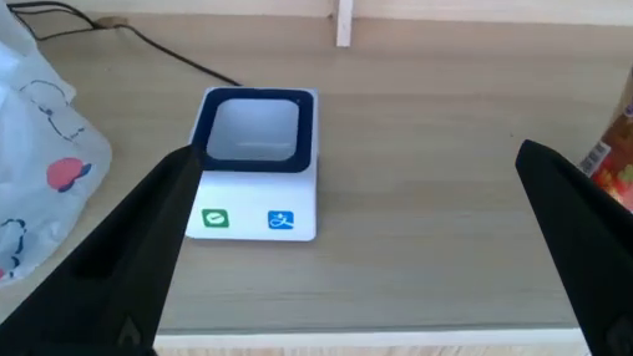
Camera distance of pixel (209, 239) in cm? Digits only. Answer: 31.0
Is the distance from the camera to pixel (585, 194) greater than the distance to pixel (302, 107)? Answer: No
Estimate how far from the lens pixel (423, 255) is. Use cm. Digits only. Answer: 30.1
